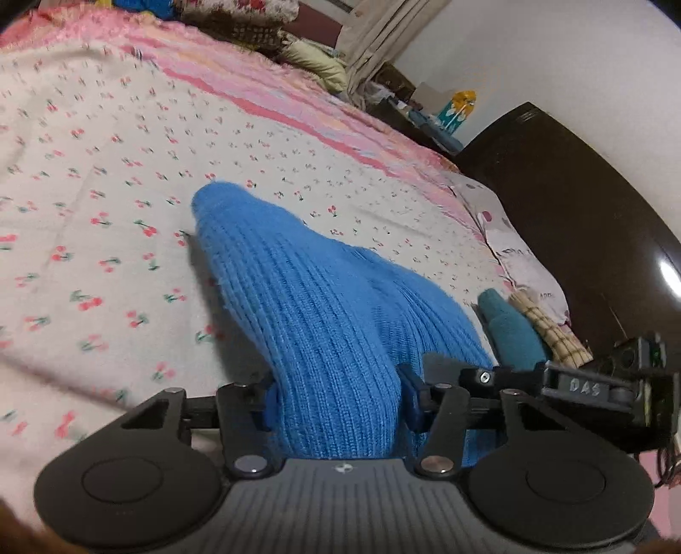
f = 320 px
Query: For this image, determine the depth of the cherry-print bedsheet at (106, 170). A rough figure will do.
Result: 19 centimeters
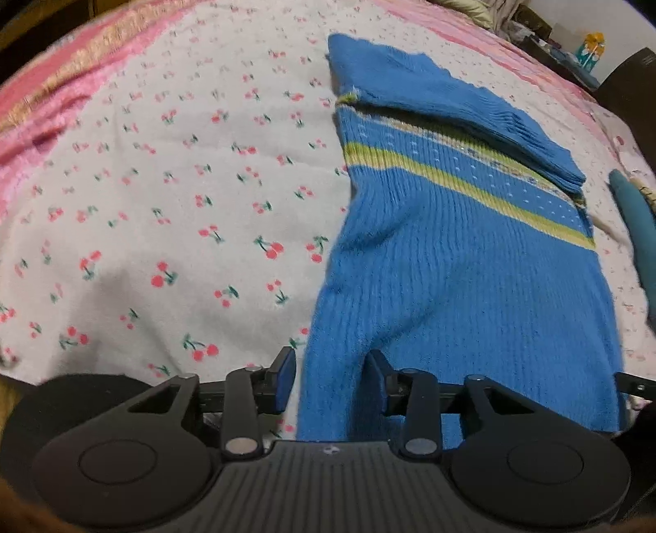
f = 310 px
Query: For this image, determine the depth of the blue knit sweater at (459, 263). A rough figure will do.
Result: 19 centimeters
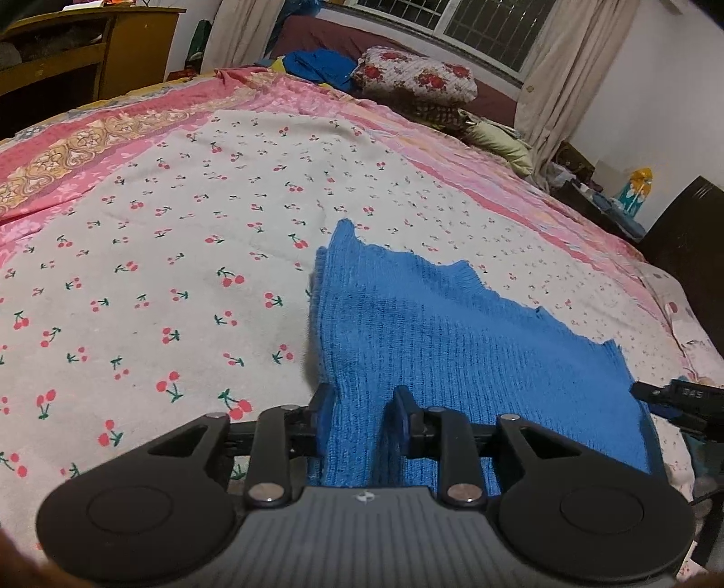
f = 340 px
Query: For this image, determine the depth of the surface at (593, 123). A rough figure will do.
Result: 165 centimeters
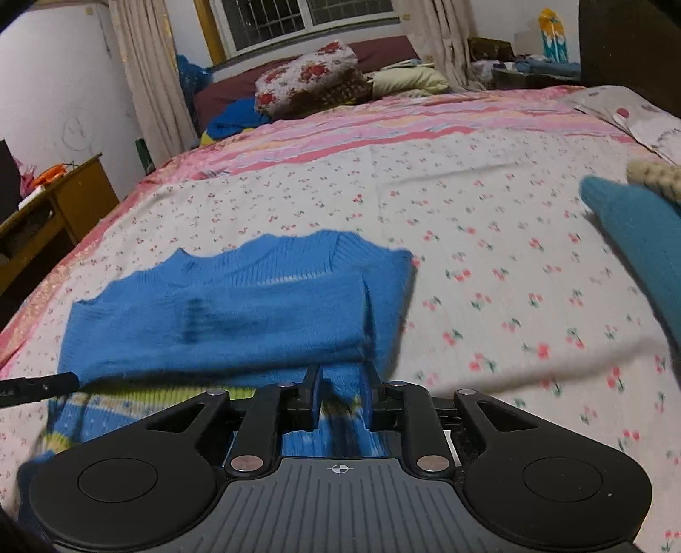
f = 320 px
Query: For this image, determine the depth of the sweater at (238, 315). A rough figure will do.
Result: 20 centimeters
